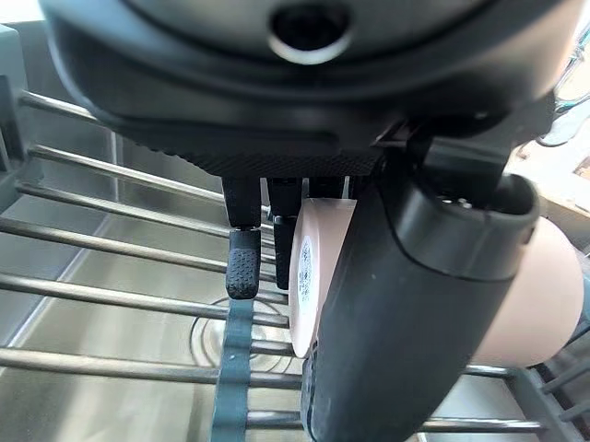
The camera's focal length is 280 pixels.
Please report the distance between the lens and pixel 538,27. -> The camera is 0.041 m from pixel 538,27.
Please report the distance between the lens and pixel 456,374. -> The camera is 0.067 m from pixel 456,374.
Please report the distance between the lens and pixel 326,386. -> The camera is 0.080 m from pixel 326,386.
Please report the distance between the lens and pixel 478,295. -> The camera is 0.057 m from pixel 478,295.
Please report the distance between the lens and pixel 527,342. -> The camera is 0.105 m from pixel 527,342.
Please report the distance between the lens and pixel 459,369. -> The camera is 0.066 m from pixel 459,369.
